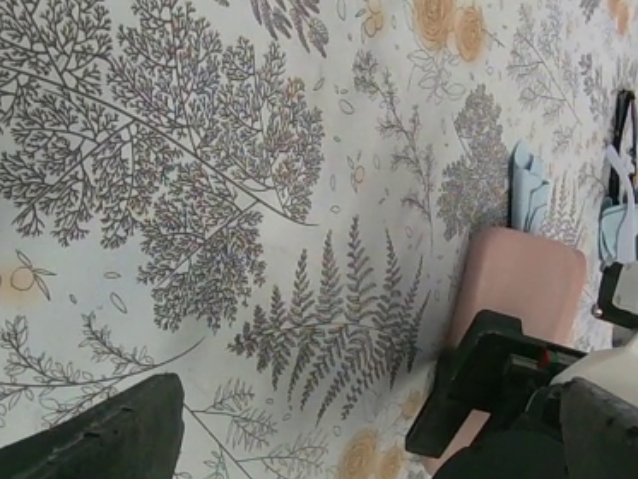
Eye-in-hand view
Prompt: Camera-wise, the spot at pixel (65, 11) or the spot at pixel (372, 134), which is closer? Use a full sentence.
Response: Depth-wise, of the spot at pixel (65, 11) and the spot at pixel (372, 134), the nearer is the spot at pixel (65, 11).

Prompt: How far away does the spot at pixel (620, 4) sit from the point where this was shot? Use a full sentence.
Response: The spot at pixel (620, 4) is at a depth of 55.0 cm.

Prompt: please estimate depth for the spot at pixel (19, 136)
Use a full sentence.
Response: The range from the camera to the spot at pixel (19, 136) is 18.2 cm.

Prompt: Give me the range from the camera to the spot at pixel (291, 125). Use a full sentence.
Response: The depth of the spot at pixel (291, 125) is 26.3 cm.

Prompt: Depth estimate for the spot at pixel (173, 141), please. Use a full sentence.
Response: From the viewpoint of this photo, the spot at pixel (173, 141) is 22.1 cm away.

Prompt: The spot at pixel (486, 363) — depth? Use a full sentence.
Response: Along the camera's viewing axis, the spot at pixel (486, 363) is 29.3 cm out.

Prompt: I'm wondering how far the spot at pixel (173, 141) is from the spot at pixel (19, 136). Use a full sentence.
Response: The vector from the spot at pixel (19, 136) to the spot at pixel (173, 141) has a length of 5.0 cm.

